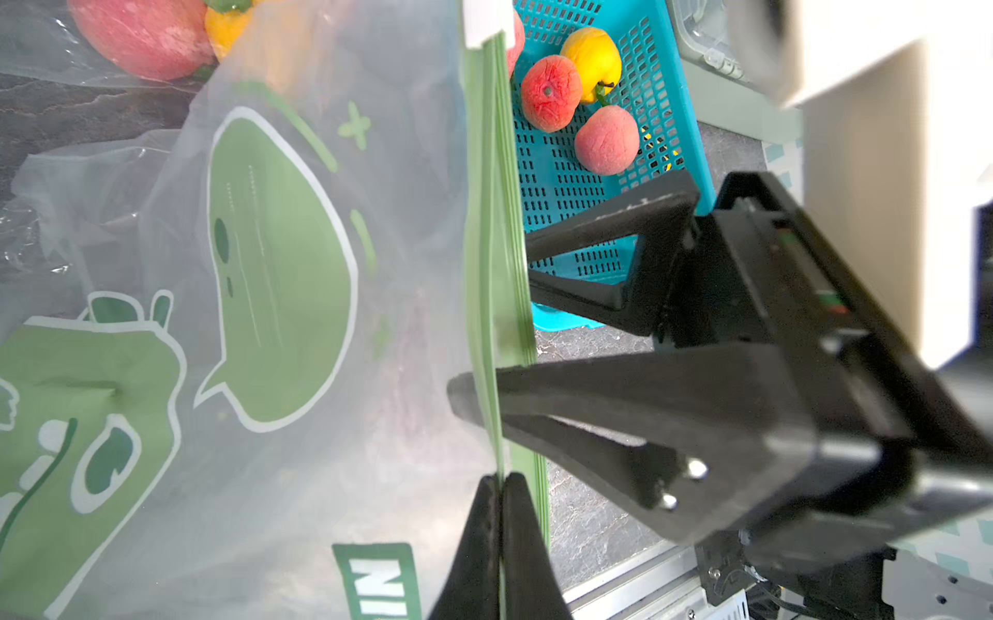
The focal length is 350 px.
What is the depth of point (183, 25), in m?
0.223
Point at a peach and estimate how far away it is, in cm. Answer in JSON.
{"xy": [550, 84], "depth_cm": 35.2}
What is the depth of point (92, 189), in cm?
22.8
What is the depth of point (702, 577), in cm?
39.9
